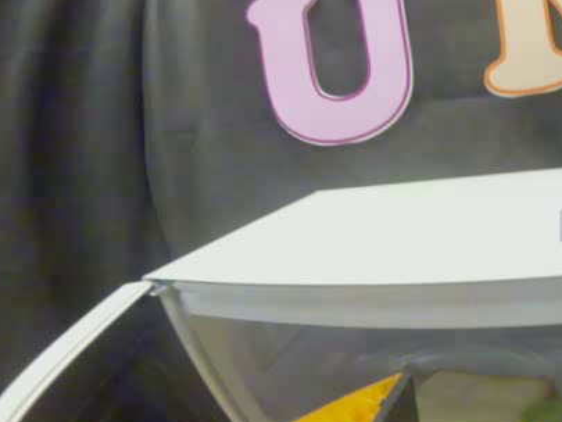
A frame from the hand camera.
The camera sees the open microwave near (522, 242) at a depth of 211mm.
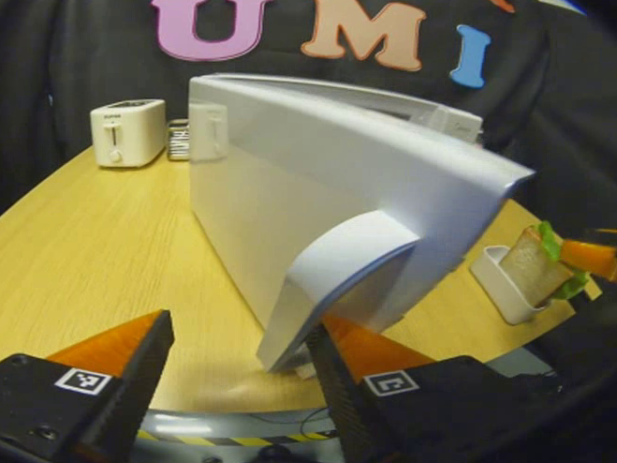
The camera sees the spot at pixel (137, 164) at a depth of 474mm.
